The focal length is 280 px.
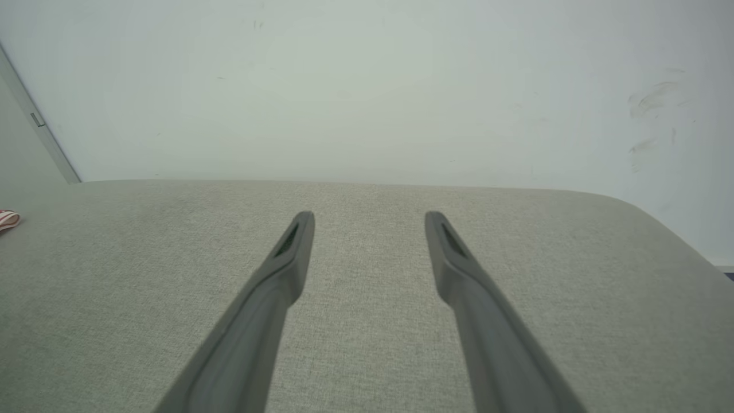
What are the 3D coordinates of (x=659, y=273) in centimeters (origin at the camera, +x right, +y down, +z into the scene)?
(30.7, 7.4, 27.7)

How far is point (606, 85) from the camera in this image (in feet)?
1.62

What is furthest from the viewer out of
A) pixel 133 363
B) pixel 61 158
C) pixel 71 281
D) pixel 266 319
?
pixel 61 158

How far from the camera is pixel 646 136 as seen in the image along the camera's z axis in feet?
1.73

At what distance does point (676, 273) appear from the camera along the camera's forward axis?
0.909 feet

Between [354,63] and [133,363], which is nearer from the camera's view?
[133,363]

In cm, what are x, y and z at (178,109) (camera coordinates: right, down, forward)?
(-41.9, -21.0, 61.5)

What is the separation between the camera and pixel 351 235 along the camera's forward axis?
0.33 m

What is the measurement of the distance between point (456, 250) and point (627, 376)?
0.739 feet

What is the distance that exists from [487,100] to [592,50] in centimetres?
18.8

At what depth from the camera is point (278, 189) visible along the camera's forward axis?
460 millimetres

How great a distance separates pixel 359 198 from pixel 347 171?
0.775ft

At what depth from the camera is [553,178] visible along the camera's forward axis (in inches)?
23.34

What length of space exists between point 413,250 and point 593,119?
494mm

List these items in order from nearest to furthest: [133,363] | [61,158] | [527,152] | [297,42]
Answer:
1. [133,363]
2. [297,42]
3. [527,152]
4. [61,158]

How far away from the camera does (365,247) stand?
1.027 ft

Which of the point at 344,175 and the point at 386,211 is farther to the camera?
the point at 344,175

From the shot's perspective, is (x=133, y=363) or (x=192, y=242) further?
(x=192, y=242)

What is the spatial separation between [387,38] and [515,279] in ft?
1.47

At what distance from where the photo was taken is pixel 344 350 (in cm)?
21.5

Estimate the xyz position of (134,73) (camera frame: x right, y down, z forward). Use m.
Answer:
(-0.499, -0.281, 0.584)

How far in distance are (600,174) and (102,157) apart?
47.04 inches

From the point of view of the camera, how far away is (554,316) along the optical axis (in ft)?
0.77
